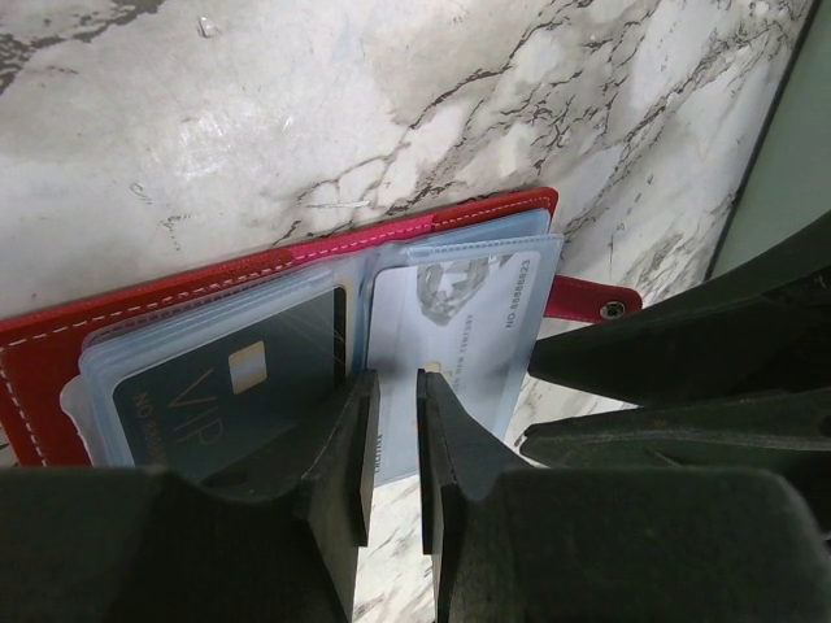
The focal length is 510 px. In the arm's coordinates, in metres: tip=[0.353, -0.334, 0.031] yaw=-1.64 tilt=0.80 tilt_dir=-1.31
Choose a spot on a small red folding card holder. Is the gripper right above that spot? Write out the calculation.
Small red folding card holder: pixel (42, 340)
Where the gripper would land: (388, 376)
Gap right in the picture ~ -0.070 m
Gap up in the picture ~ 0.051 m
Picture right, in the arm's axes = (cos(yaw), sin(yaw)) = (cos(-1.64), sin(-1.64)) = (-0.069, -0.998)
Picture up, in the arm's axes = (-sin(yaw), cos(yaw)) = (0.998, -0.069)
Move = gap right * picture right + gap up * picture up = -0.070 * (-0.069, -0.998) + 0.051 * (0.998, -0.069) = (0.056, 0.066) m
Target = tip + move = (0.353, -0.334) + (0.056, 0.066) = (0.409, -0.268) m
Length of the move = sqrt(0.056**2 + 0.066**2) = 0.087 m
Lined up (within 0.02 m)? 0.087 >= 0.02, so no
